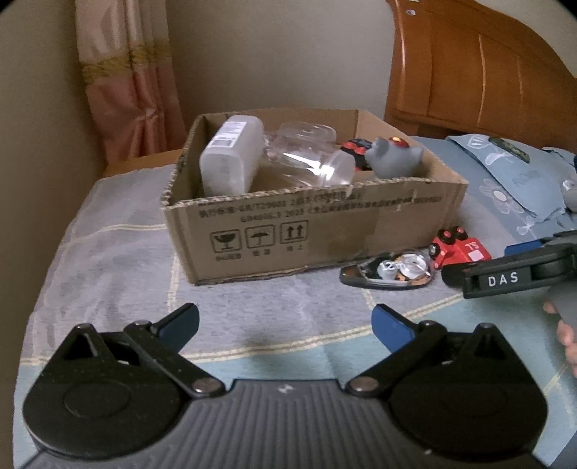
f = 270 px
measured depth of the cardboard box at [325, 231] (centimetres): 19.8
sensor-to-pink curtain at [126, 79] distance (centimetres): 45.2
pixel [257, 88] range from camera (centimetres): 81.4
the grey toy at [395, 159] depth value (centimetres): 23.1
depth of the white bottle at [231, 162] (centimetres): 22.1
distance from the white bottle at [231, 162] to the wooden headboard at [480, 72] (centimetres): 101.7
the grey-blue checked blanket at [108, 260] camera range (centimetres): 22.1
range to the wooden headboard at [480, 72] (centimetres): 63.4
